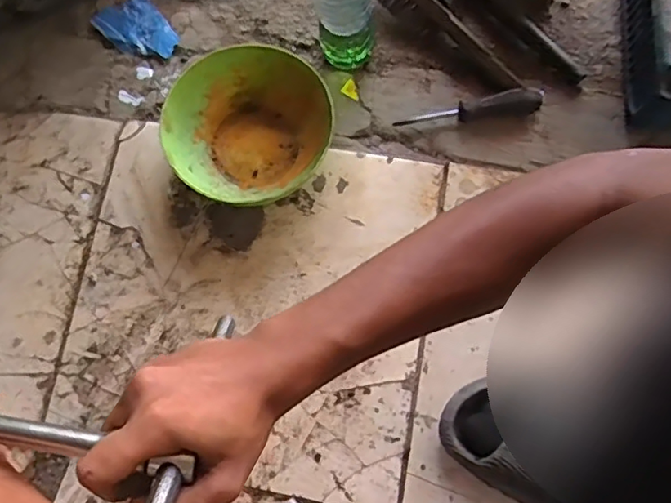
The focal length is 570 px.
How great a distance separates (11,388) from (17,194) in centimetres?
23.8

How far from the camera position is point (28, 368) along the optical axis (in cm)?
64.3

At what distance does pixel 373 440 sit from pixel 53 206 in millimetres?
475

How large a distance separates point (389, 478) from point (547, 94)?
47.5 centimetres

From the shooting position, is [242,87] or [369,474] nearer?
[369,474]

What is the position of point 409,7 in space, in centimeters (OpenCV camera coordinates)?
(9.2, -30.3, 71.2)

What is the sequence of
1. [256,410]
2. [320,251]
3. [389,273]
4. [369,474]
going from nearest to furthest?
1. [256,410]
2. [389,273]
3. [369,474]
4. [320,251]

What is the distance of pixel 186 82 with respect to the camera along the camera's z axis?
26.41 inches

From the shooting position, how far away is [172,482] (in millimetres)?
299

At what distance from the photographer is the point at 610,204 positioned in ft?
1.124

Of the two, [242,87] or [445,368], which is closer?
[445,368]

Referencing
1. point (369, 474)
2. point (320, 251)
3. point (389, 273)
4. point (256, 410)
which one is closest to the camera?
point (256, 410)

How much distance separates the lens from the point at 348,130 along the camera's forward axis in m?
0.709

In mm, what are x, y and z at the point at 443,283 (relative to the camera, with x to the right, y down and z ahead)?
(67, 20, 362)

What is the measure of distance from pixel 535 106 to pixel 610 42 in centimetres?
13.0

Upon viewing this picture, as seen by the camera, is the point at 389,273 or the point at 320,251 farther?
the point at 320,251

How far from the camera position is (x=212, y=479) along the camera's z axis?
31.0 centimetres

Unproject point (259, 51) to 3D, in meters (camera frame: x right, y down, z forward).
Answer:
(-0.090, -0.235, 0.663)

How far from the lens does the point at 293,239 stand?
0.673 meters

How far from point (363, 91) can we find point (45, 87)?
0.419 metres

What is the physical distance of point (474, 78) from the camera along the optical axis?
2.338ft

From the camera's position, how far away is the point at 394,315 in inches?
14.07

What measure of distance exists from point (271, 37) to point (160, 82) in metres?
0.158
